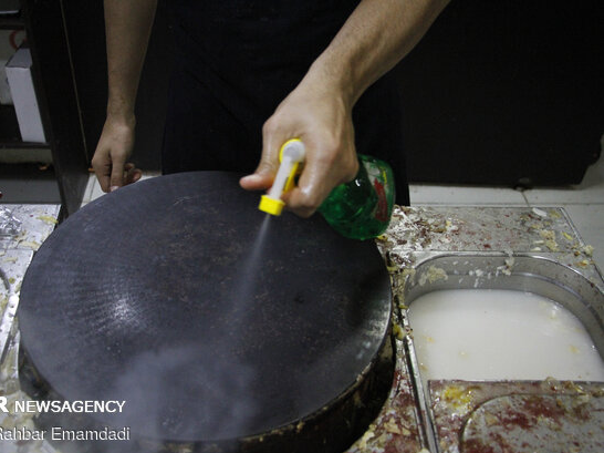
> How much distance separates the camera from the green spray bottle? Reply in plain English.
Approximately 114.4 cm.
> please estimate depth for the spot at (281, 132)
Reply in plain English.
Approximately 99.8 cm.
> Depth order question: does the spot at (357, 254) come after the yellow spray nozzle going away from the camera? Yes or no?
Yes.
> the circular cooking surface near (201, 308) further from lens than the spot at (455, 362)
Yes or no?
No.
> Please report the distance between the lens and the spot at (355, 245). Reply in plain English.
Approximately 116.6 cm.
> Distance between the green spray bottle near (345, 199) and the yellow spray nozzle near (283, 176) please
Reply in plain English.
Just about 20.0 cm.
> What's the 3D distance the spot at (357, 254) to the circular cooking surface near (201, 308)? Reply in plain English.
Approximately 23.4 cm.
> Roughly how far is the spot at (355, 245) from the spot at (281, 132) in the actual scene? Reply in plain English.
Around 24.1 cm, point to point.
